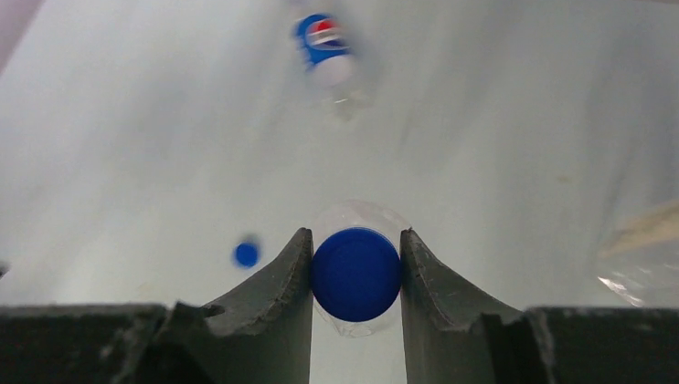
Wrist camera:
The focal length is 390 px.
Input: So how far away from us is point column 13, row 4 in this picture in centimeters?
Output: 67.4 cm
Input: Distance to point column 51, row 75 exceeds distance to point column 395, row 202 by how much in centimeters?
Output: 15.5 cm
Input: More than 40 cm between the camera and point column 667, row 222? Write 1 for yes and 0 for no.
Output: 0
